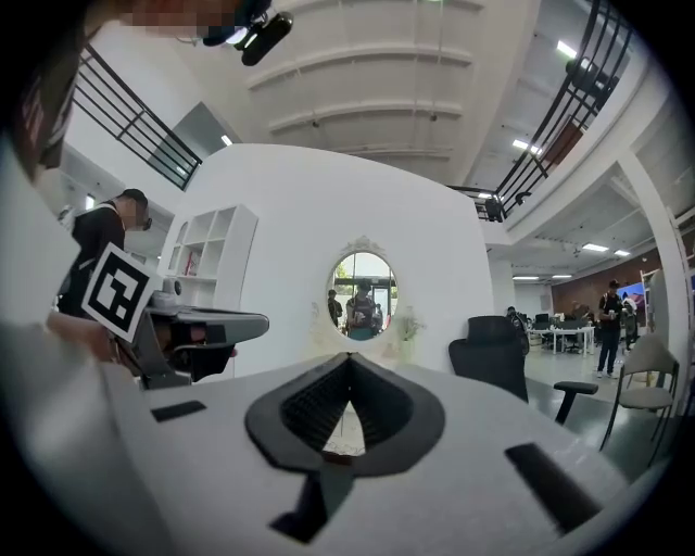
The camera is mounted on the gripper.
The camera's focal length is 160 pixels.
Depth to the spot at x=470, y=324, please.
A: 0.8 m B: 0.4 m
A

The spot at x=225, y=262 closer than 0.7 m to the lens?
A: Yes B: No
B

For this image, is the camera closer to the spot at x=445, y=288 or not, when compared with the spot at x=226, y=228?
A: No B: Yes
B

Work out which of the spot at x=406, y=159 and the spot at x=210, y=175 is closer to the camera.
A: the spot at x=210, y=175 B: the spot at x=406, y=159
A

Camera-to-spot at x=278, y=136 range?
A: 2.6 m B: 6.5 m C: 4.1 m
C

